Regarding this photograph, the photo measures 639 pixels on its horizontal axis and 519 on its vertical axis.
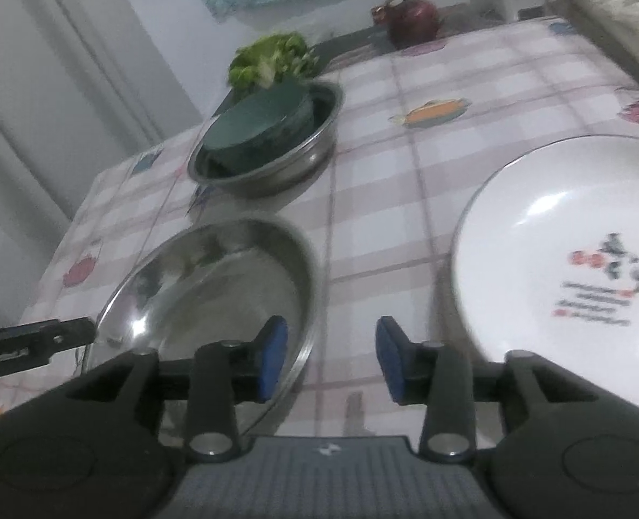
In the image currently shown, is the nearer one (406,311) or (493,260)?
(493,260)

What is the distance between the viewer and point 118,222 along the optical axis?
1.612 feet

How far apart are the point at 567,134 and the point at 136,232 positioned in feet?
1.506

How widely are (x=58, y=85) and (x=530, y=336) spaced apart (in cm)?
183.6

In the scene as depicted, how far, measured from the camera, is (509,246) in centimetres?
21.3

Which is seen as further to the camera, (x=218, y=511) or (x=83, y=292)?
(x=83, y=292)

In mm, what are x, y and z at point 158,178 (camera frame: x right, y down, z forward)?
(-227, -111, 528)

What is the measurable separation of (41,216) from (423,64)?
142.5cm

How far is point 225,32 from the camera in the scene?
1.952 m

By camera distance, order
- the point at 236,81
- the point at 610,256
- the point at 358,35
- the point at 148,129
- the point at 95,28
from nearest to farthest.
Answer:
the point at 610,256 < the point at 236,81 < the point at 358,35 < the point at 95,28 < the point at 148,129

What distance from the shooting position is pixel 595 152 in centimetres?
20.9

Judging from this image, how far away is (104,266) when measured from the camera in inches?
17.04

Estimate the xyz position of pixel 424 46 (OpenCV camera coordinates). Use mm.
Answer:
(142, -288, 480)

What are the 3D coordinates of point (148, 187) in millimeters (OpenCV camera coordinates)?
(-243, -99, 527)

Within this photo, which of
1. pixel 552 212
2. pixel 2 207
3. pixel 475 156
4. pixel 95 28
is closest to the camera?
pixel 552 212

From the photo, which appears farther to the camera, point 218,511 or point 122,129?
point 122,129

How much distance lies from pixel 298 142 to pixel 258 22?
1.976m

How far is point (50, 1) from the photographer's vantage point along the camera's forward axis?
1.187 m

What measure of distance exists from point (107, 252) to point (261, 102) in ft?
0.862

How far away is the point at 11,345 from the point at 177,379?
155mm

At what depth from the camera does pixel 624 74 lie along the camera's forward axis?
0.939 ft

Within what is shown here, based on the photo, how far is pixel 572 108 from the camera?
28.1 centimetres

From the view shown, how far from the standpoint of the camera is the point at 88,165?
1485 millimetres
